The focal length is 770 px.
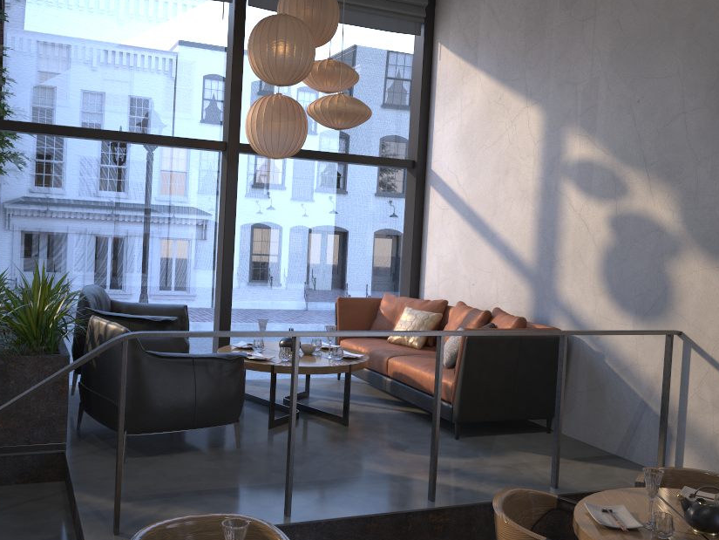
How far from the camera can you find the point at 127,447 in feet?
14.8

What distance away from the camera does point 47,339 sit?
4.48 meters

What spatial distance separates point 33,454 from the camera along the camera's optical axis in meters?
4.33

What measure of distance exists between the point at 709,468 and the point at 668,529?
154 centimetres

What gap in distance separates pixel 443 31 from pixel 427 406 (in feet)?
11.7

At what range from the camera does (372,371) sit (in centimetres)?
624

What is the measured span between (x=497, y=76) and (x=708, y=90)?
216 cm

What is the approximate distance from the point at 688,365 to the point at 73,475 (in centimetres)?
342

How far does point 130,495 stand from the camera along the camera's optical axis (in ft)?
12.2

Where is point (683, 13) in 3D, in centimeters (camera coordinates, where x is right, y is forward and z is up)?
(191, 455, 151)

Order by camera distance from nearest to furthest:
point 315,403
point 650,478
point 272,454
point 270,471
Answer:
point 650,478, point 270,471, point 272,454, point 315,403

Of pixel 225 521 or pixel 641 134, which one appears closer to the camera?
pixel 225 521

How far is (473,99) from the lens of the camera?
21.6 ft

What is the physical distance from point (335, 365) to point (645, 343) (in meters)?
1.97

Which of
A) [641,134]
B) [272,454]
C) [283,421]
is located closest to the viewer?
[272,454]

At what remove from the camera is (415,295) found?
7.34 m

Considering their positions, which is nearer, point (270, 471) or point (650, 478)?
point (650, 478)

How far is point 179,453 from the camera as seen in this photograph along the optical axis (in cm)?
446

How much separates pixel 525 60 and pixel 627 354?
7.95 feet

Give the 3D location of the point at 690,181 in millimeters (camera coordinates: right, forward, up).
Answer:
(1909, 4470, 513)

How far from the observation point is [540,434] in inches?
211

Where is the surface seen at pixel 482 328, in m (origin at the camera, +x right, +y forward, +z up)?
(0.80, 5.07, -0.38)

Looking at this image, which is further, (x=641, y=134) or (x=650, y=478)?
(x=641, y=134)
